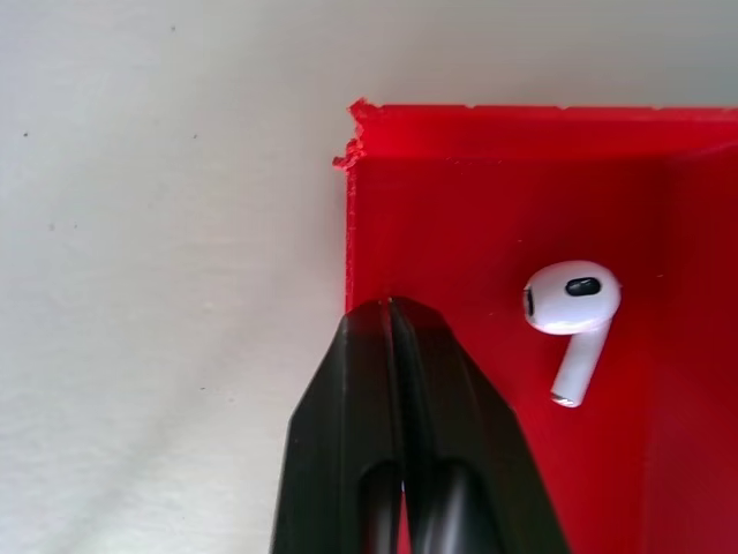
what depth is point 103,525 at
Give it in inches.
5.1 inches
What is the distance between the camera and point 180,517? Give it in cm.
12.8 centimeters
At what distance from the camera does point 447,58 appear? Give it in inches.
4.3 inches
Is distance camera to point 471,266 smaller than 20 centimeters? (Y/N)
Y
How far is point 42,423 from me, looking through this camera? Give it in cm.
12.7 centimeters
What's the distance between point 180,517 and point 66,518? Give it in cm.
3.4 centimeters
